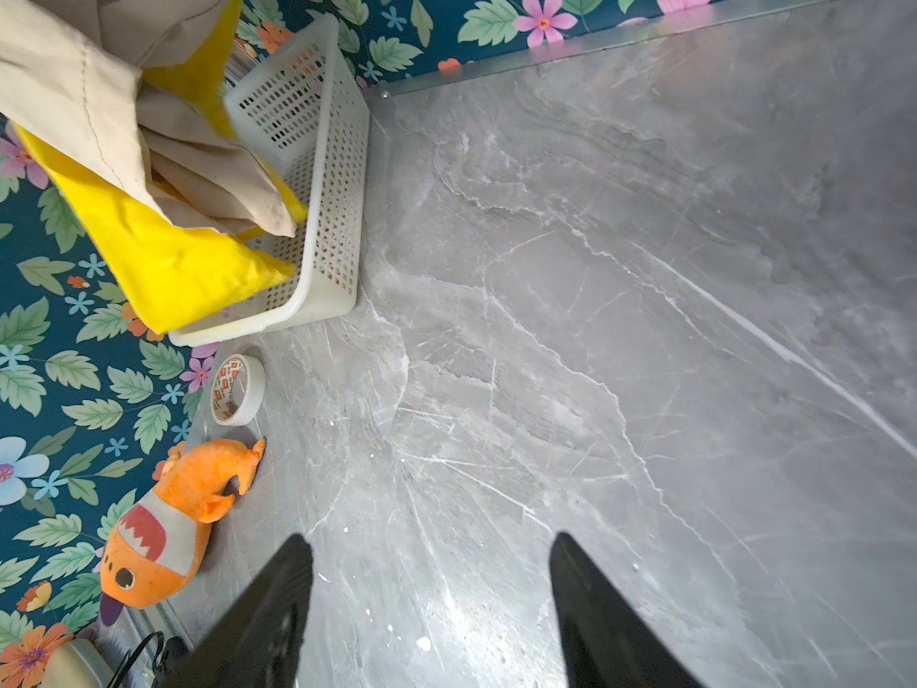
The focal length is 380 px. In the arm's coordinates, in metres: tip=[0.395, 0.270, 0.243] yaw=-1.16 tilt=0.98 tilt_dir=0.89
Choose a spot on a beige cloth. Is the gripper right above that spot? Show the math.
Beige cloth: pixel (50, 61)
Spot straight below the gripper: (607, 510)
Gap right in the image: about -0.163 m
Gap up in the image: about 0.194 m
Image right, in the arm's axes = (cos(yaw), sin(yaw)) = (cos(-1.16), sin(-1.16)) = (0.399, -0.917)
Image up, in the arm's axes = (-sin(yaw), cos(yaw)) = (0.917, 0.399)
Move = gap right * image right + gap up * image up = -0.163 * (0.399, -0.917) + 0.194 * (0.917, 0.399) = (0.113, 0.227) m
New position = tip + move = (0.395, 0.270) + (0.113, 0.227) = (0.508, 0.497) m
Length of the move = sqrt(0.113^2 + 0.227^2) = 0.254 m
Lined up (within 0.02 m)? 0.254 >= 0.02, so no
